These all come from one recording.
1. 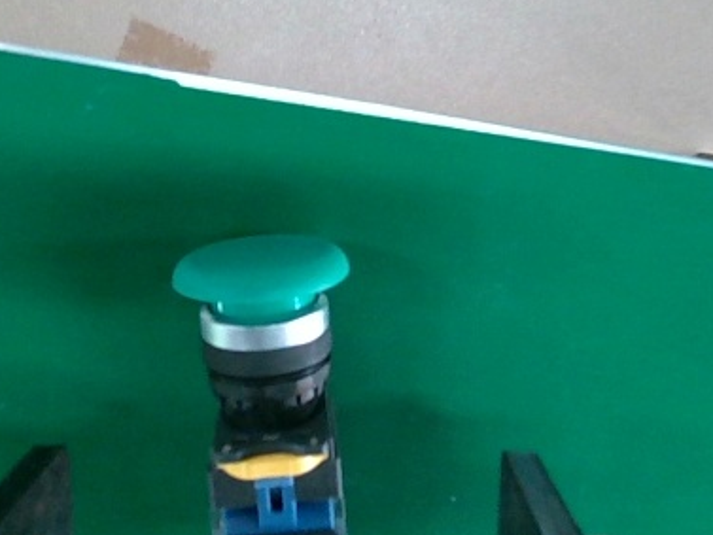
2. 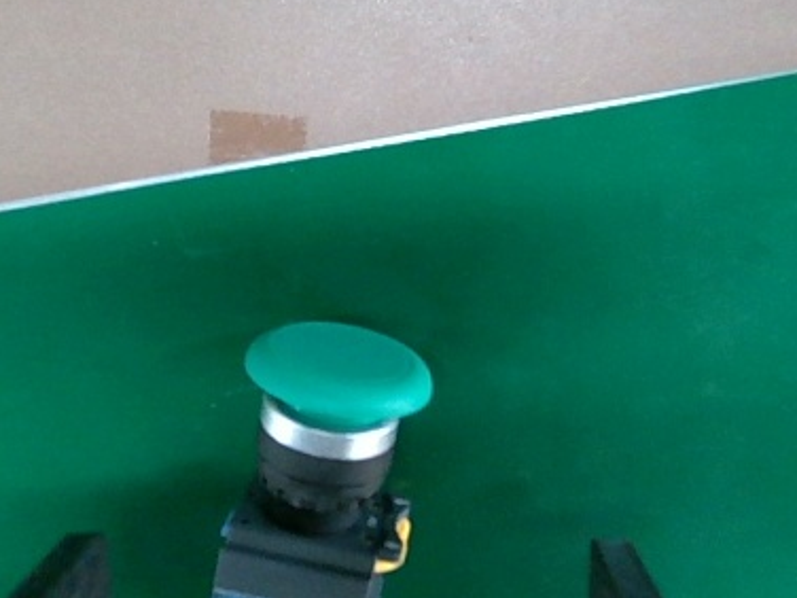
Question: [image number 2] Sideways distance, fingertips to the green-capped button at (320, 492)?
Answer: Left: 0.7cm

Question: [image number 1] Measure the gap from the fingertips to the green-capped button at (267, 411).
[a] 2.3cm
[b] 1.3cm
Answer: [a] 2.3cm

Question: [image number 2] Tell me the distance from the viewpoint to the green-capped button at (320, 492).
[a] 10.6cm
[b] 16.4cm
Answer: [b] 16.4cm

